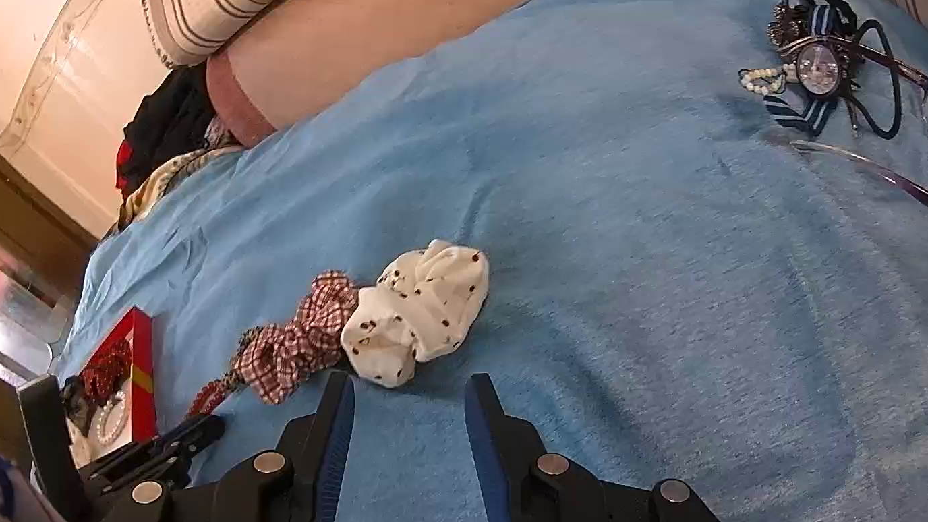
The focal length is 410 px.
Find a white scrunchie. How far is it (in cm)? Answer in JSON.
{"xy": [419, 311], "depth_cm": 18.6}
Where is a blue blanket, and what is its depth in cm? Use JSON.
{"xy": [730, 314], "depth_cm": 13.6}
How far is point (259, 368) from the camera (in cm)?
22.0
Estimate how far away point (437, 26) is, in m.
0.486
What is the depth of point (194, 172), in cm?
66.4
